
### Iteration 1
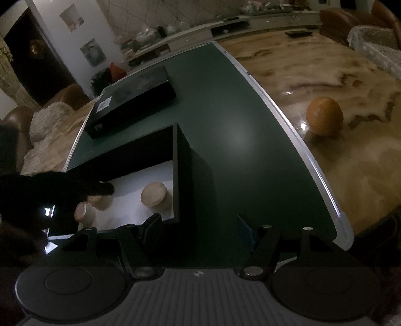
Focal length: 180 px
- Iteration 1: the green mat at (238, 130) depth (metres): 0.303
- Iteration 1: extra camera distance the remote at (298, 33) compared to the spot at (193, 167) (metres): 0.243

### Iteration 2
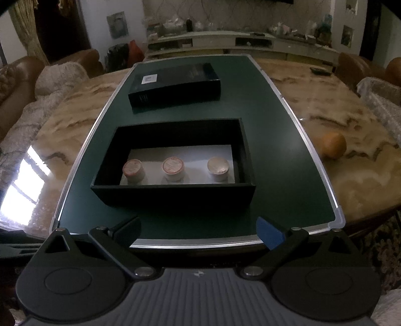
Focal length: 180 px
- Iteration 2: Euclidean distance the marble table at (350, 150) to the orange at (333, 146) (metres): 0.115
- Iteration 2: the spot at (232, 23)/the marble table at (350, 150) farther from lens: spot at (232, 23)
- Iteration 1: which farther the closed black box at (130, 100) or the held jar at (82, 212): closed black box
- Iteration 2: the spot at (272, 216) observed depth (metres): 0.287
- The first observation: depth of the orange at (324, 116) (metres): 0.221
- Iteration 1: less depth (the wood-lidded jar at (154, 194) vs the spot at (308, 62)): wood-lidded jar at (154, 194)
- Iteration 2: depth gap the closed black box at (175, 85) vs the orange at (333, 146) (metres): 0.148
